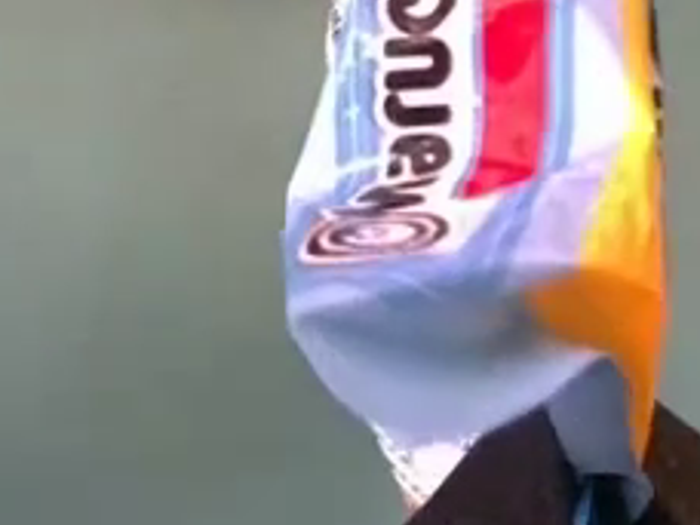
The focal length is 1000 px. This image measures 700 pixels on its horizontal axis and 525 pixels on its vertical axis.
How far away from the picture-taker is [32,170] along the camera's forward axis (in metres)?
0.249

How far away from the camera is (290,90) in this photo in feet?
0.897

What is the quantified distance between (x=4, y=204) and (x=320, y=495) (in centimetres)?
10.0

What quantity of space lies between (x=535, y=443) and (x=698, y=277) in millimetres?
213

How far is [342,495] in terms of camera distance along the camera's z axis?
23.4cm

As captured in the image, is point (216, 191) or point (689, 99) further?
point (689, 99)

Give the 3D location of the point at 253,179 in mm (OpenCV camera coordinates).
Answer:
(-24, -21, 261)

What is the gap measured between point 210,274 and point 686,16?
181 millimetres

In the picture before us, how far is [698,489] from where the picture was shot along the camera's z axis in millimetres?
75

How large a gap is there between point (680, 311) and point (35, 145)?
0.574ft

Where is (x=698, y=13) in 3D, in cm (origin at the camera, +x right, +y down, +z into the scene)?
(11.7, -8.3, 31.9)

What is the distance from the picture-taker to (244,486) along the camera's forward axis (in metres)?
0.230

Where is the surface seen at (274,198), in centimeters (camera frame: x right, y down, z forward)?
(-1.8, -1.7, 26.0)

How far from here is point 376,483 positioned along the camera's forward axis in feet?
0.777

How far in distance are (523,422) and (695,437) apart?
0.62 inches

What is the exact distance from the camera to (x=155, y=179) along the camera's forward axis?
0.255 m

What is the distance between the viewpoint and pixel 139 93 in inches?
10.38

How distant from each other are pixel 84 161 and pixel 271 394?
0.073 meters

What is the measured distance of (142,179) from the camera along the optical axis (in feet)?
0.834
